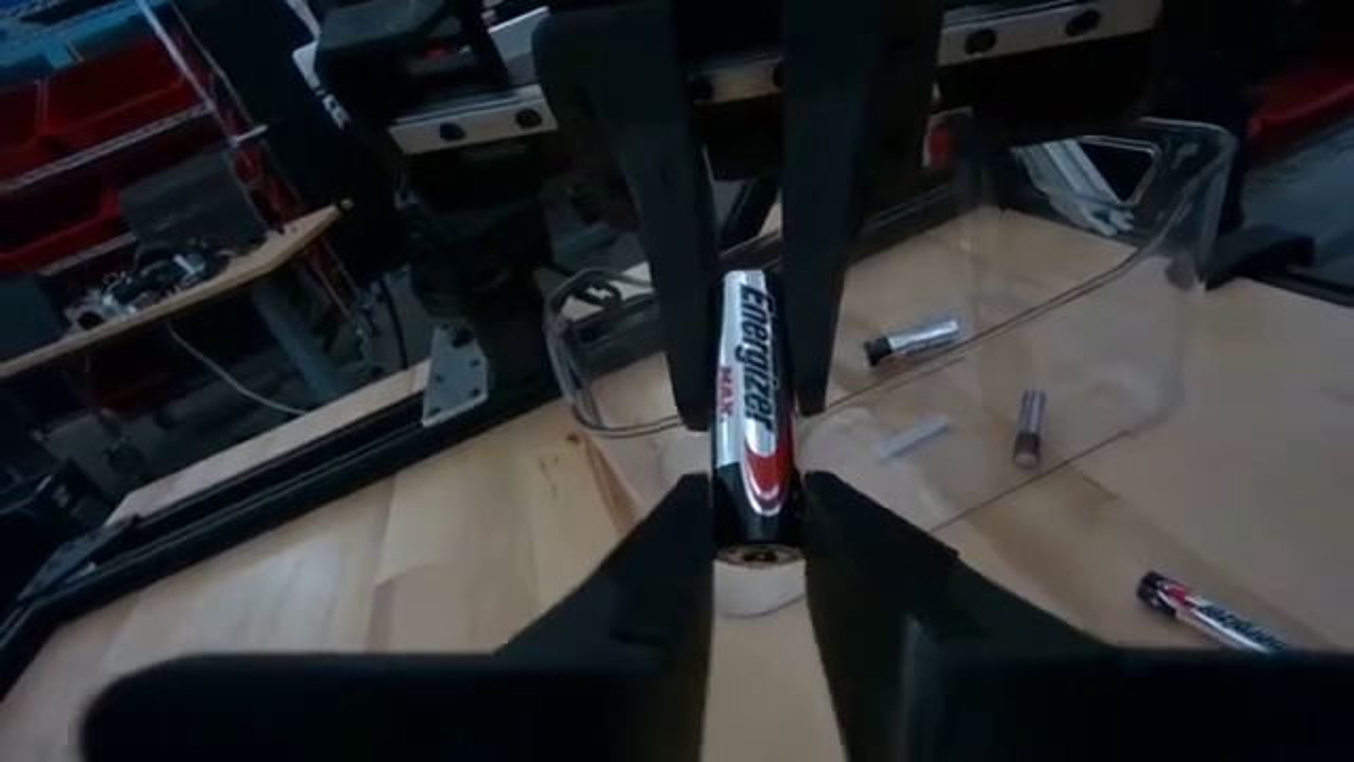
Give me the width of the battery at x=754, y=475, please. Measure in mm. Roughly is fine. Number only. 12
What's your best estimate of how long the battery at x=754, y=475 is in mm? Roughly is fine. Number only. 50
